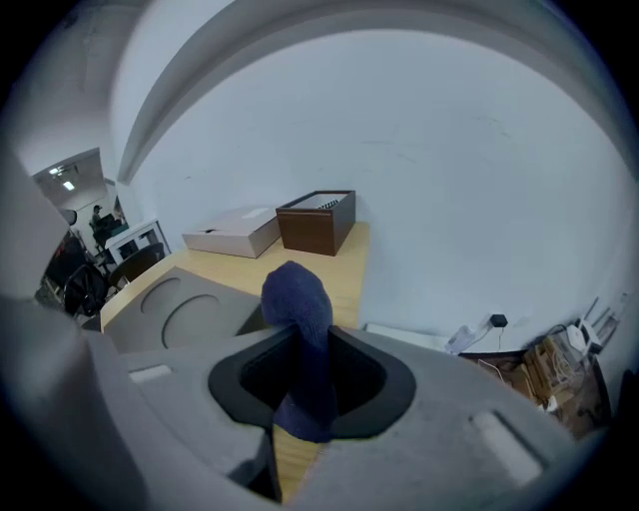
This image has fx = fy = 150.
Less than 4.6cm between the lens and the cloth located at <297, 309>?
1) Yes 2) No
2) No
Report the point-to-point distance between the cloth located at <297, 309> and the surface at <445, 305>.
1) 13.4cm 2) 38.4cm 3) 65.2cm 4) 22.7cm
3) 65.2cm
From where the camera is, is the surface at <426, 223> the more distant one compared to the surface at <323, 266>?
1) No 2) Yes
2) Yes
How far is the surface at <198, 267> from where the picture was taken?
1) 48.0cm 2) 32.2cm 3) 21.6cm
2) 32.2cm
The surface at <193, 198> is how far from the camera?
1) 40.5cm 2) 69.4cm
2) 69.4cm
Looking at this photo, what's the depth of the surface at <245, 144>?
1) 87.0cm 2) 22.5cm 3) 11.5cm 4) 44.3cm
4) 44.3cm
how far away is the surface at <446, 283> from the camera in this shot
1) 42.6cm 2) 93.6cm
1) 42.6cm
